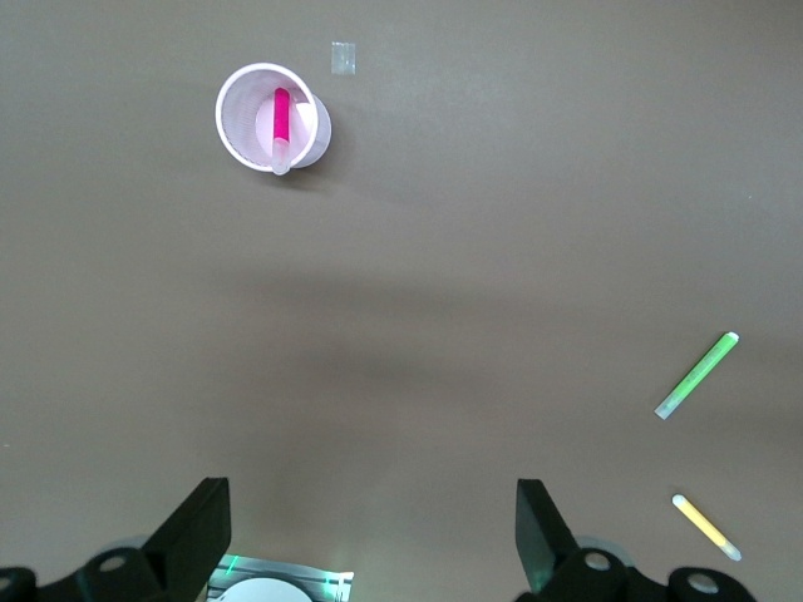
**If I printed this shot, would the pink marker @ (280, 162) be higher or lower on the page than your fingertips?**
higher

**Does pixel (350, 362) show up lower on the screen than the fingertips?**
no

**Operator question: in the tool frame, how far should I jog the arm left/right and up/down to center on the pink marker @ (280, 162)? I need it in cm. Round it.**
10 to the left / 17 up

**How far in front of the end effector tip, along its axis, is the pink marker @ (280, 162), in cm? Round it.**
28

